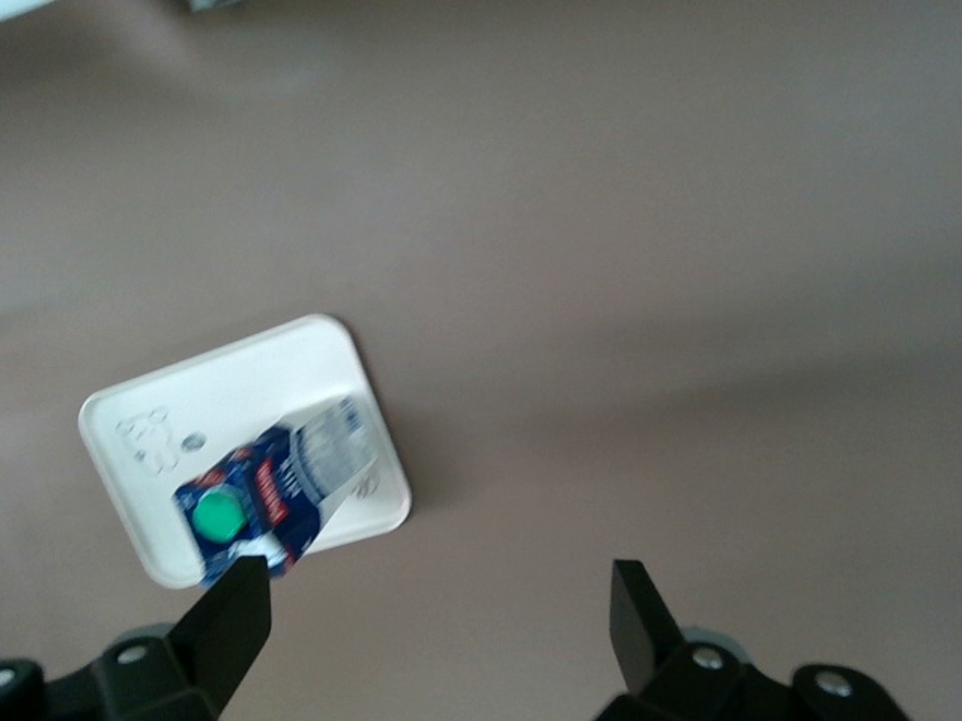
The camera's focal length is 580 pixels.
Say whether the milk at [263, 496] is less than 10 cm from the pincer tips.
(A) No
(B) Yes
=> A
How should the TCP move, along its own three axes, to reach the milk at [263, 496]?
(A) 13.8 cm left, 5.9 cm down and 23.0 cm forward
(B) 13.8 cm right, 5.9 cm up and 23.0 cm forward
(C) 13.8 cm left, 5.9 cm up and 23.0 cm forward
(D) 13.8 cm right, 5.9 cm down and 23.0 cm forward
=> A
